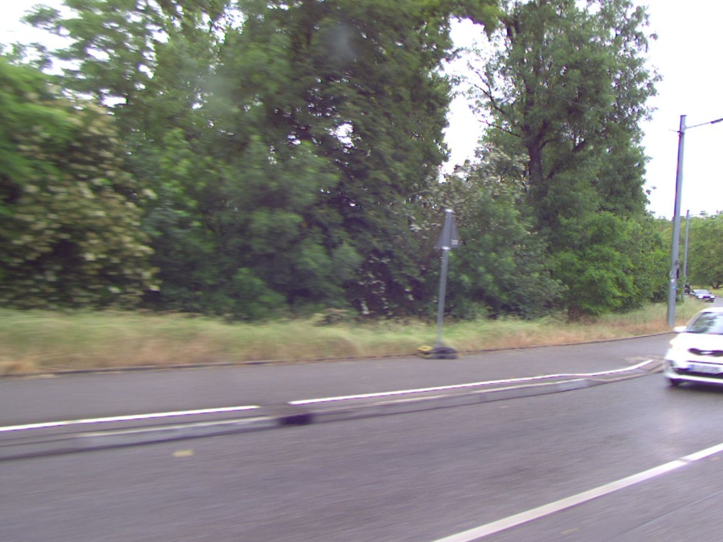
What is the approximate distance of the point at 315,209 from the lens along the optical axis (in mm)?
15094

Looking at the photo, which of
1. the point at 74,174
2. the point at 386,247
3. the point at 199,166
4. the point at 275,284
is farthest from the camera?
the point at 386,247

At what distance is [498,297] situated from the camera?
18.7 meters

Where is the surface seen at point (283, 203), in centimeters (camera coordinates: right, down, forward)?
(-185, -155, 1400)

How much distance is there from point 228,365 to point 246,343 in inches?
34.0

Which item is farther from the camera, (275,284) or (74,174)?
(275,284)

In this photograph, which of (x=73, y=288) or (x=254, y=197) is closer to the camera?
(x=73, y=288)

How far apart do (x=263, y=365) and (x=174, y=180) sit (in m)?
6.41

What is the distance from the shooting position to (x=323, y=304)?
52.5 ft

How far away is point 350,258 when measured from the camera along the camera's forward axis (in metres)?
14.8

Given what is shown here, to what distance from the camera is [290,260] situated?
1550 centimetres

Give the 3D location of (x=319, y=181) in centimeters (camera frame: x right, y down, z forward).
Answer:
(-103, -211, 1440)

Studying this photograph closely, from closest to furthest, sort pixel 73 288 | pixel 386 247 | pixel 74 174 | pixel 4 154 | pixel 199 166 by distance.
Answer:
pixel 4 154 → pixel 73 288 → pixel 74 174 → pixel 199 166 → pixel 386 247

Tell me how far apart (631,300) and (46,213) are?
32.3 metres

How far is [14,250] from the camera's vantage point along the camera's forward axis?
11543mm

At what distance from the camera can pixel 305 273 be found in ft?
49.4

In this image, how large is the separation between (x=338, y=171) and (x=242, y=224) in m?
3.00

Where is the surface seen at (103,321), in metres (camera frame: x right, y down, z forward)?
(-3.80, 0.72, 8.65)

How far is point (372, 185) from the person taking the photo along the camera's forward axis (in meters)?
16.3

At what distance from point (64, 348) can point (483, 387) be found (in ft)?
20.4

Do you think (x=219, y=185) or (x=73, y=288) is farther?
(x=219, y=185)

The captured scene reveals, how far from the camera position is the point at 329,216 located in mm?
15675

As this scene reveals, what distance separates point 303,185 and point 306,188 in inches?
15.8
